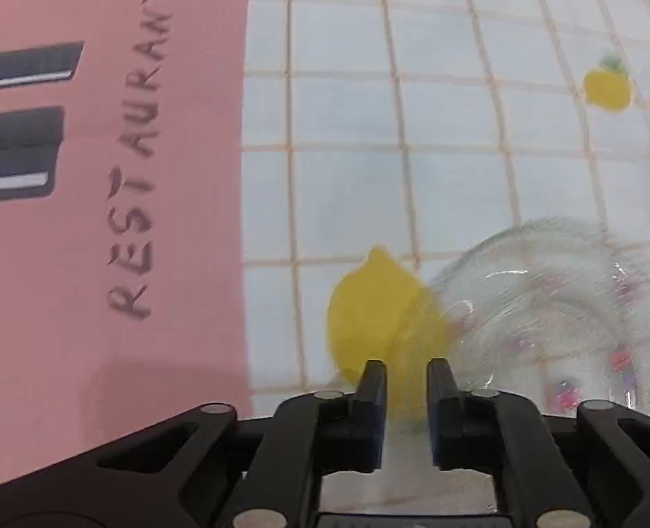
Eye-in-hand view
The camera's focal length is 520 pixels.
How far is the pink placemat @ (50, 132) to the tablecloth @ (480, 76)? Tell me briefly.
Straight-line distance, the pink placemat @ (50, 132) to the tablecloth @ (480, 76): 20.3 cm.
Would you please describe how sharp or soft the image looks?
The image looks somewhat soft and slightly hazy, without crisp fine detail.
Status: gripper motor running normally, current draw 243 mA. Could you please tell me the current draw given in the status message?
243 mA
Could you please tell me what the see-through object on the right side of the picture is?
It is a round, clear glass dish or bowl.
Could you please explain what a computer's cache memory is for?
Cache memory keeps frequently used data close to the processor so it can be reached more quickly.
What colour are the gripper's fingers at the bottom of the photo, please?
They are black.
